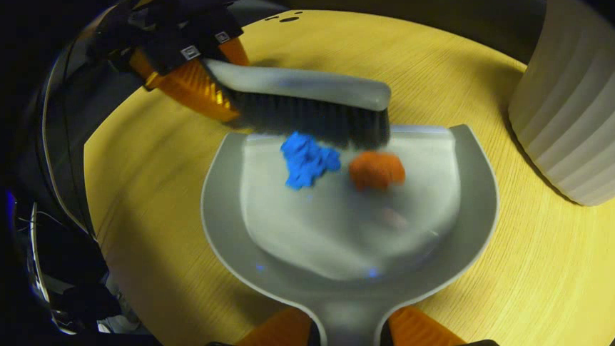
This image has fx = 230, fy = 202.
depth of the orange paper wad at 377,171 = 15 centimetres
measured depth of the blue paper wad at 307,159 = 17 centimetres
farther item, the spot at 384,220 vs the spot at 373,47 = the spot at 373,47
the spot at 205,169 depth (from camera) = 21 centimetres
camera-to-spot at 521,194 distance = 13 centimetres
